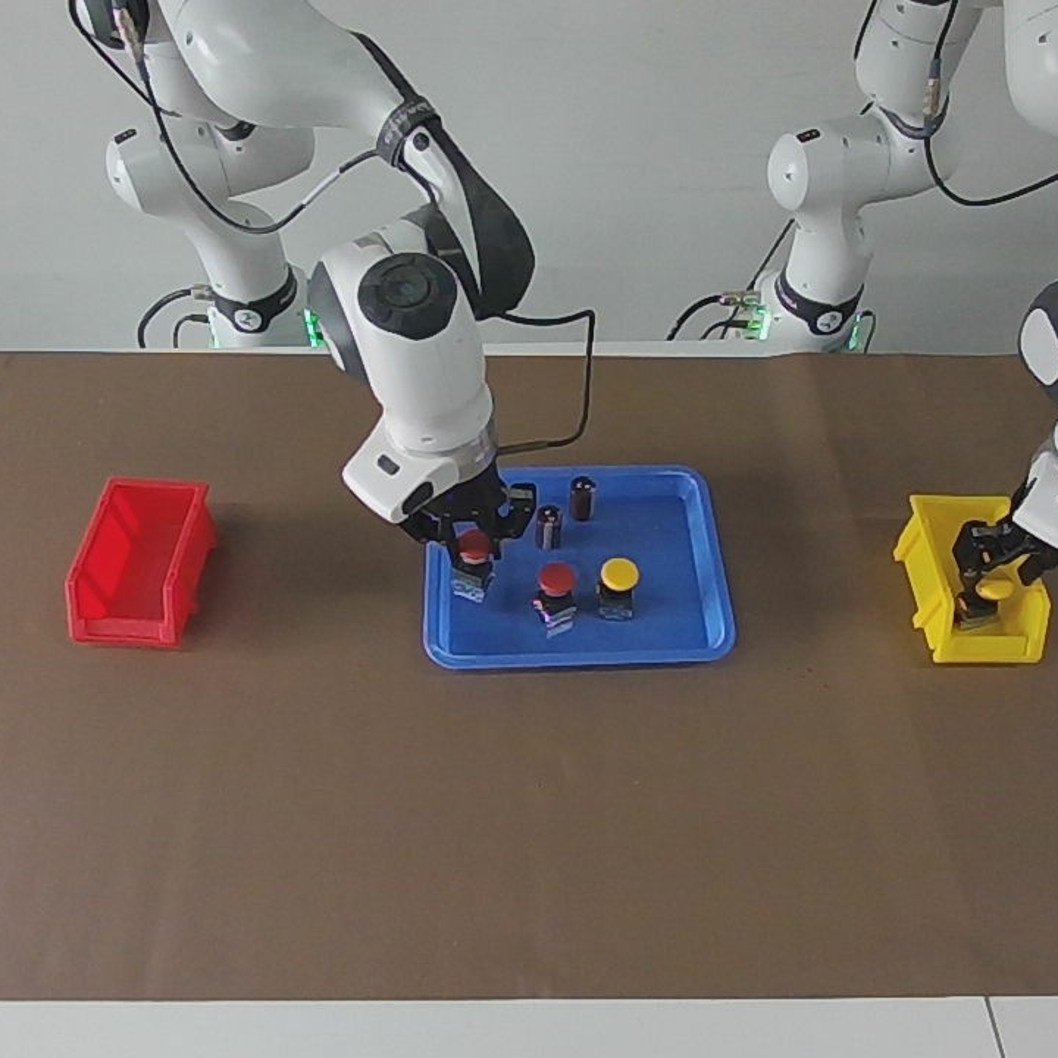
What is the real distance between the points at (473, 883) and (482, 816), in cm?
6.3
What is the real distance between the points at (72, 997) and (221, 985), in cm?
12.6
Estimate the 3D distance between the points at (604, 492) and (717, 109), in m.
0.917
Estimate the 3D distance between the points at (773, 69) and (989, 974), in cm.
141.4
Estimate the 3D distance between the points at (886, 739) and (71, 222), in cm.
171.9
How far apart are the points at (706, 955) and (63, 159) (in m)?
1.691
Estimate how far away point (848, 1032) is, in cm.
77.2
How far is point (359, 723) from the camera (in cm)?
92.7
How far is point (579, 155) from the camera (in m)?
1.687
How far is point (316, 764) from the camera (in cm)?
90.1
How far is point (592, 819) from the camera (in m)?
0.876
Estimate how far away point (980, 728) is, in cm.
93.5
